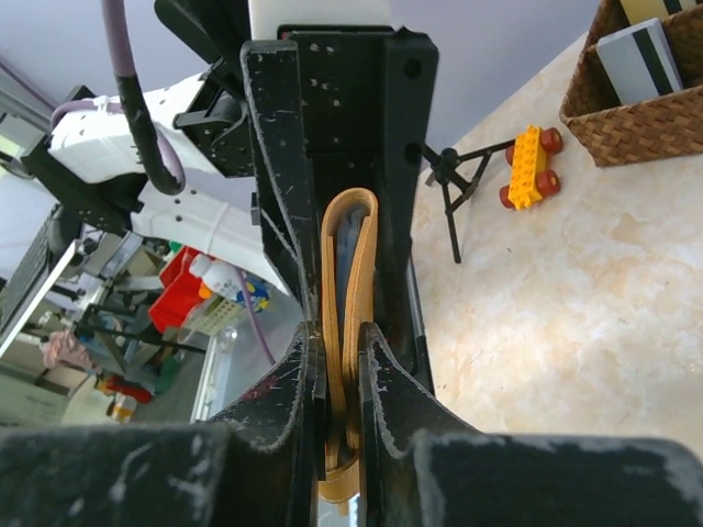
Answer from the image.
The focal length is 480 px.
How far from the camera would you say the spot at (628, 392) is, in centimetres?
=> 35.8 centimetres.
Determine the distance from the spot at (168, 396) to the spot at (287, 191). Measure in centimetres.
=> 369.0 centimetres.
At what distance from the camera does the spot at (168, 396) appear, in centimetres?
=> 348.5 centimetres.
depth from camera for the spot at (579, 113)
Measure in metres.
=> 0.470 metres.
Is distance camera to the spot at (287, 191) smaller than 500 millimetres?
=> Yes.
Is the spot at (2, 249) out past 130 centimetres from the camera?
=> Yes.
